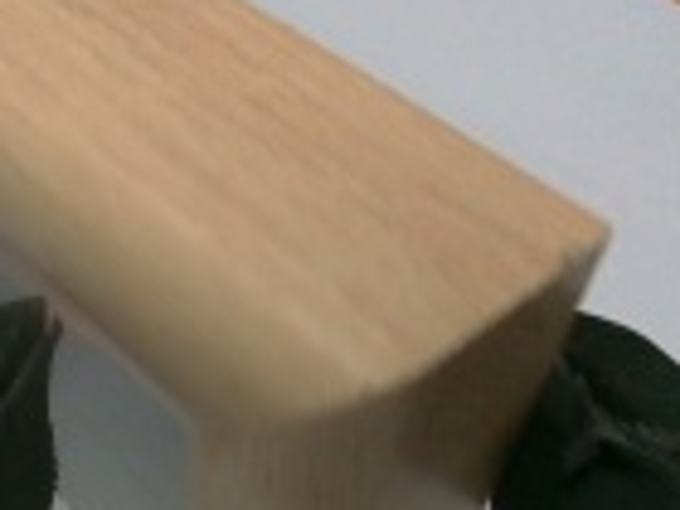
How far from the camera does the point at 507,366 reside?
2.99 inches

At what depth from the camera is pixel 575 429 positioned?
84 mm

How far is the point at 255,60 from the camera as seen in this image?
85 millimetres

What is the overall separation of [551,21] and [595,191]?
0.077m

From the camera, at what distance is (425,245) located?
0.072 m

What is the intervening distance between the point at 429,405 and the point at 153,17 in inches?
1.60

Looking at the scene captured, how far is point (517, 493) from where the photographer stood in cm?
9.1

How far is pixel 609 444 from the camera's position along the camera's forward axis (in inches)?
3.15

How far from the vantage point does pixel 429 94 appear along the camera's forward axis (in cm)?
30.2

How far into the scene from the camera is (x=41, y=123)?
0.076 meters

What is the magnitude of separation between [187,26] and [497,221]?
0.031 m

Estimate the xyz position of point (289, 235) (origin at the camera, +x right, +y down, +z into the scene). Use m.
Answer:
(-0.004, -0.001, 0.071)

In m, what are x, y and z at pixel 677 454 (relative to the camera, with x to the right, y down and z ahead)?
(0.023, 0.014, 0.076)

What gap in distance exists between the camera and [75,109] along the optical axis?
3.05 inches

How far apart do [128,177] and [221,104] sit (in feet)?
0.036

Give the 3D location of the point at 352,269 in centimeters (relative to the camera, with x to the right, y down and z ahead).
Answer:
(0.1, 0.1, 6.9)
